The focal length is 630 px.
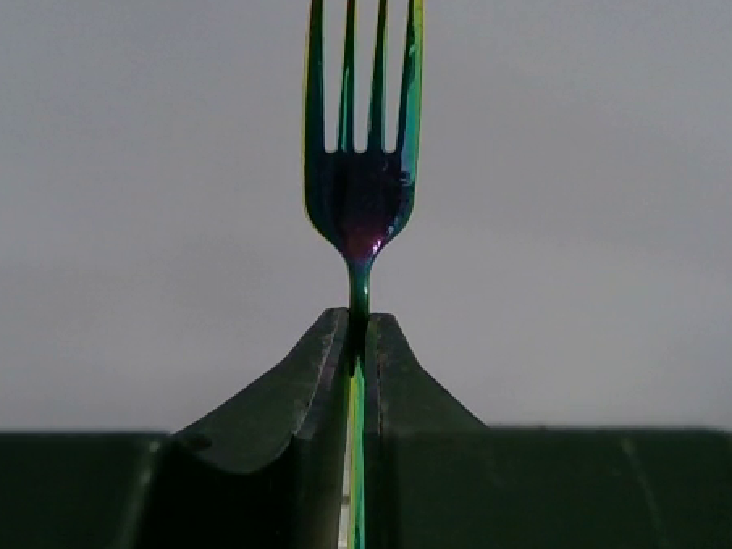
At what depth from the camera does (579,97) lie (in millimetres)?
270

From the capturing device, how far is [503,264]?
1.104 ft

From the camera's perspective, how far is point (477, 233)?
314mm

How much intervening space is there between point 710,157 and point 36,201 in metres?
0.316

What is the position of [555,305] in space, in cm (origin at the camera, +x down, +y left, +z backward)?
(1.9, -11.4, -37.8)

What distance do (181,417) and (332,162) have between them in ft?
0.882

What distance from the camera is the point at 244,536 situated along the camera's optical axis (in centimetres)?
5.6

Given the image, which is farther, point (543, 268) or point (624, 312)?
point (624, 312)

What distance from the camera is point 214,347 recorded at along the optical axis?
321mm

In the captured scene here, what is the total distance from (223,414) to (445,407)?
0.101ft

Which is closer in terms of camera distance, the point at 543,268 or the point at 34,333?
the point at 34,333

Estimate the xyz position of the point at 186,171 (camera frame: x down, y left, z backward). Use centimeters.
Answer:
(-4.0, 6.9, -24.4)

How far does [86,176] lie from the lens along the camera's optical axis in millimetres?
234

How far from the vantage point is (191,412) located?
35.6cm

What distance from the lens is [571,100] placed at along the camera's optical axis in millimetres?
270

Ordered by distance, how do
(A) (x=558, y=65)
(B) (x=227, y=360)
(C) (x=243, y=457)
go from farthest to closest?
(B) (x=227, y=360) → (A) (x=558, y=65) → (C) (x=243, y=457)

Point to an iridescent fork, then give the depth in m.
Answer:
(361, 163), 0.125 m
